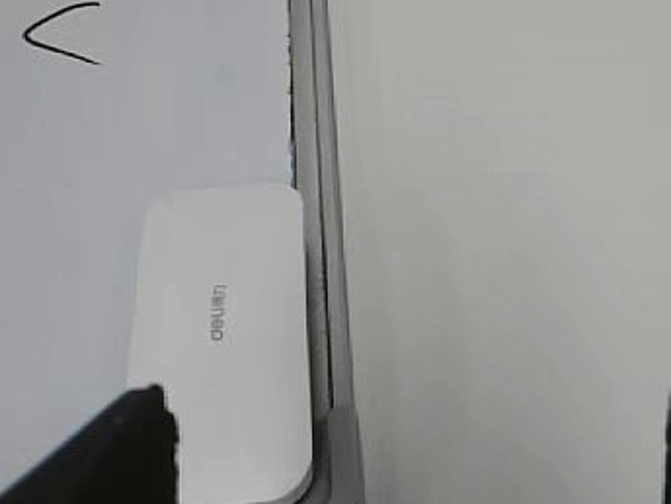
<question>Align with the corner cap at column 336, row 499: left or right? Answer in a sentence.</question>
<answer>The corner cap at column 336, row 499 lies to the gripper's left.</answer>
<question>The corner cap at column 336, row 499 — how far ahead of the fingertips along the approach axis? Answer in a sentence.</question>
<answer>The approach-axis offset between the TCP and the corner cap at column 336, row 499 is 153 mm.</answer>
